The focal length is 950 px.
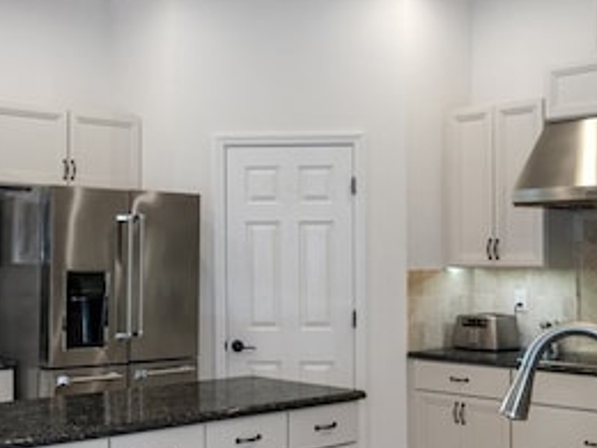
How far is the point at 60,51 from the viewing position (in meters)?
5.66

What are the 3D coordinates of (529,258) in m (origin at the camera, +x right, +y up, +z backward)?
(1.24, -0.19, -5.24)

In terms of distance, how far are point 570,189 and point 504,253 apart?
713 mm

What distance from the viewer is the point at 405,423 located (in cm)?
531

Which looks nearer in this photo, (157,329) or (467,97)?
(157,329)

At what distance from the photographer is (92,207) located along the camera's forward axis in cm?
467

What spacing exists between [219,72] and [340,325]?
1.58 m

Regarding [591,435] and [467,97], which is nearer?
[591,435]

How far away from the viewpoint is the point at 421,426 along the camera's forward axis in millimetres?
5304

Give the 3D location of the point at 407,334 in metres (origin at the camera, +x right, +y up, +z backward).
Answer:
(0.61, -0.62, -5.35)

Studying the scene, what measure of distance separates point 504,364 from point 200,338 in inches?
65.1

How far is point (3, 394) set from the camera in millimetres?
4545

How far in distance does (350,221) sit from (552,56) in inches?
57.7

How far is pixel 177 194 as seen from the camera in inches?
200

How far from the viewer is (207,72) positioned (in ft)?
17.7

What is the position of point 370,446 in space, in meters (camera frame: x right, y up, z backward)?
(0.40, -1.25, -5.28)

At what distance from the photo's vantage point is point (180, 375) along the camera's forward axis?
4983mm

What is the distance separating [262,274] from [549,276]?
1629 mm

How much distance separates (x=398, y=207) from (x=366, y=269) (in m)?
0.39

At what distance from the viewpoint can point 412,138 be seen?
544cm
